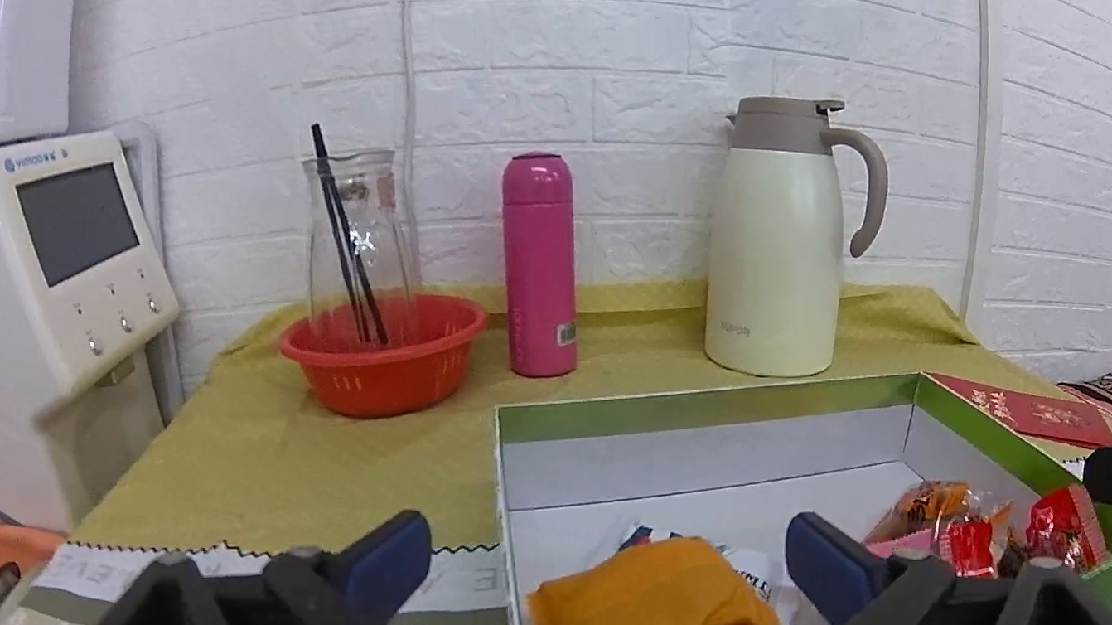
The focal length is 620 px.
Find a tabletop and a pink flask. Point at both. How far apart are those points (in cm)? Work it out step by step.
Tabletop: pixel (270, 449), depth ≈ 40.6 cm
Pink flask: pixel (539, 267), depth ≈ 52.8 cm
Difference in the image plane ≈ 24.2 cm
Depth difference = 52.8 - 40.6 = 12.2 cm
Straight-line distance = √(difference in the image plane² + depth difference²) = √(24.2² + 12.2²) = 27.1 cm
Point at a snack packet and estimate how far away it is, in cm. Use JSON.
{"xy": [657, 603], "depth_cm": 20.5}
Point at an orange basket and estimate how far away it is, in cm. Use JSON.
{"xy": [386, 358], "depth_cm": 42.7}
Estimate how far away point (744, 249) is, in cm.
54.5
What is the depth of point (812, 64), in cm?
58.3
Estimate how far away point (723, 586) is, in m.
0.208
